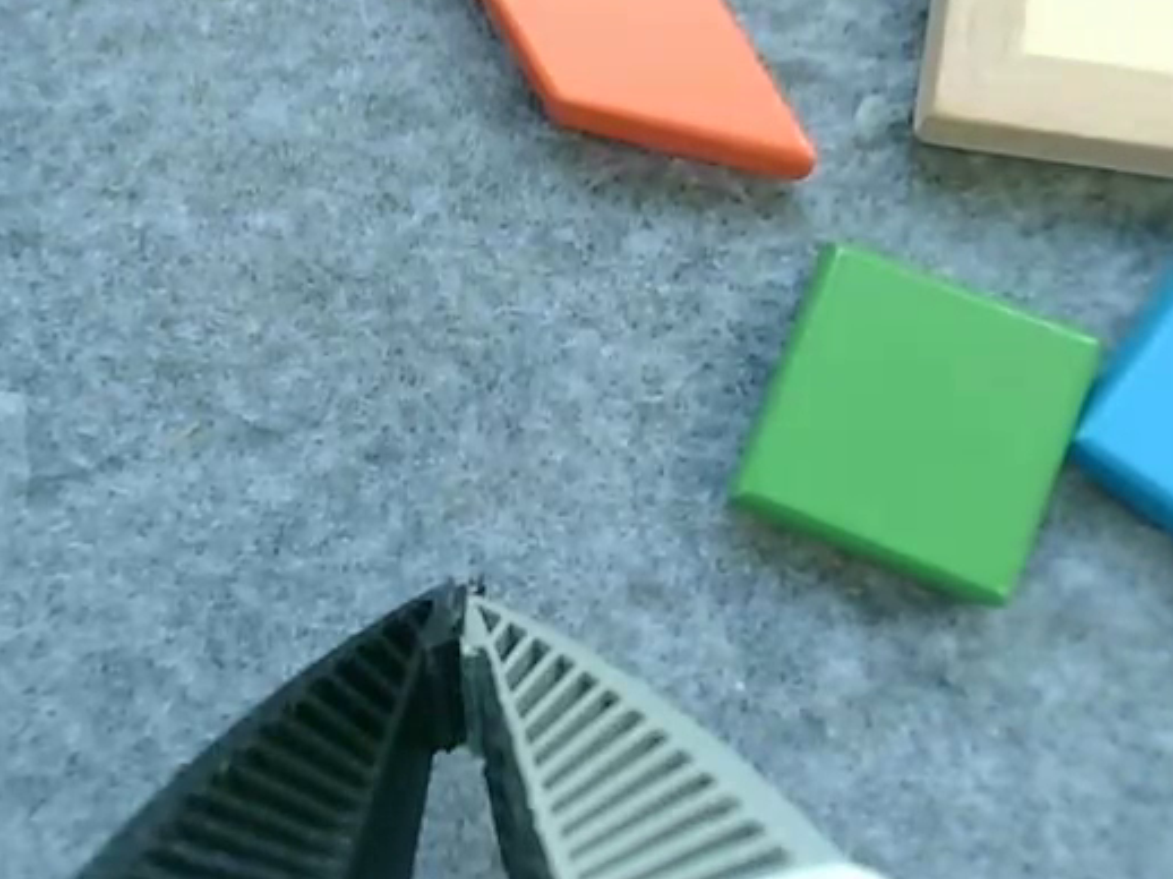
Prompt: If someone looks at this photo as it is, which side, left or right, should they search for the green square at pixel (913,429)? Format: JSON
Response: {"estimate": "right"}

Prompt: Sweeping the orange parallelogram at pixel (637,55) farther from the green square at pixel (913,429): fingers go on which side of the orange parallelogram at pixel (637,55), left or right, in the camera view? Format: JSON
Response: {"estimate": "right"}

Prompt: With y pointing up, when moving the mouse from the orange parallelogram at pixel (637,55) to the green square at pixel (913,429), is the vertical offset negative or positive? Format: JSON
Response: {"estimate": "negative"}

